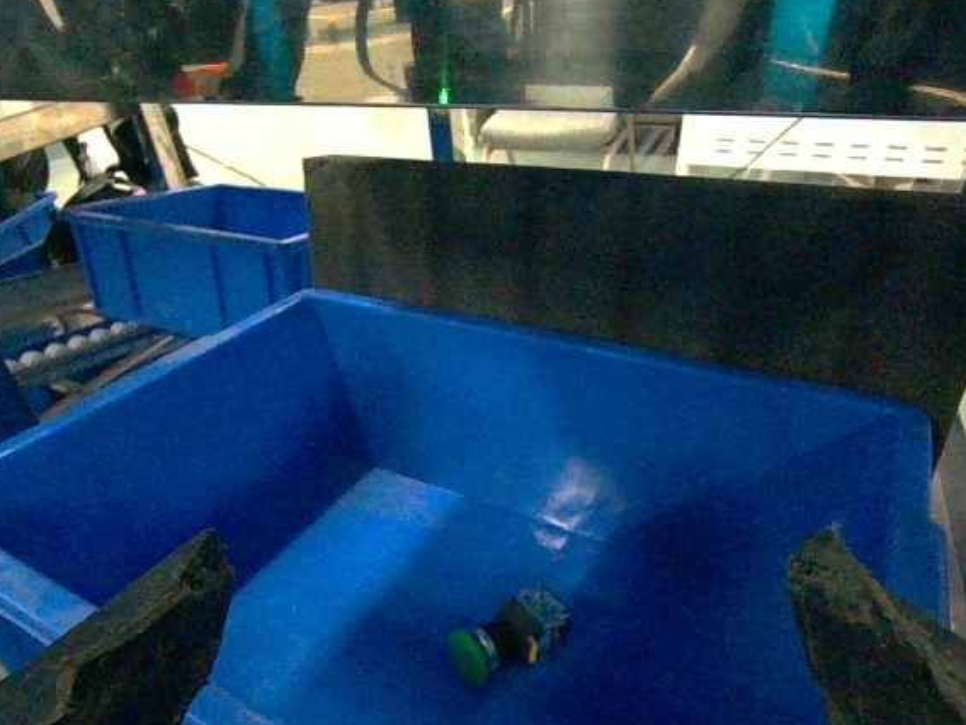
Q1. Euclidean distance, fingertips → the green button?
A: 0.36 metres
B: 0.55 metres
A1. A

